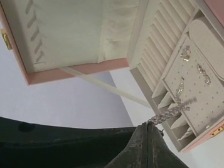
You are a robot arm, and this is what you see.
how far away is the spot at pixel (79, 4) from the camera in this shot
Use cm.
Close to 34.0 cm.
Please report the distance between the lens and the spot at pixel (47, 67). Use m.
Close to 0.437 m.
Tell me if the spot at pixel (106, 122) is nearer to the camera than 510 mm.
Nope
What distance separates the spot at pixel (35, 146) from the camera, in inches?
Roughly 6.2 in from the viewpoint.
